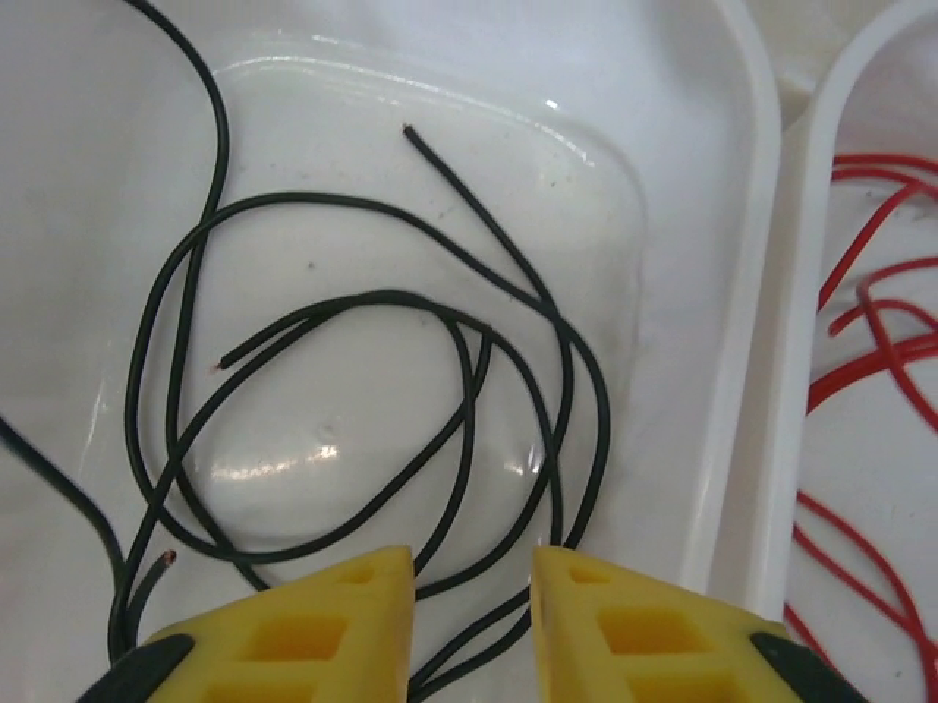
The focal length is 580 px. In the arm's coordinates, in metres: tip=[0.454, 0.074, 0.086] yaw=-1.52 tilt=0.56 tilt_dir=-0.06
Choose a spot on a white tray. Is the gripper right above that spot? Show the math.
White tray: pixel (626, 160)
Going straight down, the gripper lands at: (454, 510)
Error right in the image: about 0.049 m
Error up in the image: about 0.098 m
Image right, in the arm's axes = (cos(yaw), sin(yaw)) = (cos(-1.52), sin(-1.52)) = (0.051, -0.999)
Image up, in the arm's axes = (-sin(yaw), cos(yaw)) = (0.999, 0.051)
Move = error right * image right + error up * image up = 0.049 * (0.051, -0.999) + 0.098 * (0.999, 0.051) = (0.100, -0.044) m
Goal = tip + move = (0.454, 0.074) + (0.100, -0.044) = (0.554, 0.030) m
Length of the move = sqrt(0.100^2 + (-0.044)^2) = 0.109 m
Lined up (within 0.02 m)? 0.109 >= 0.02, so no
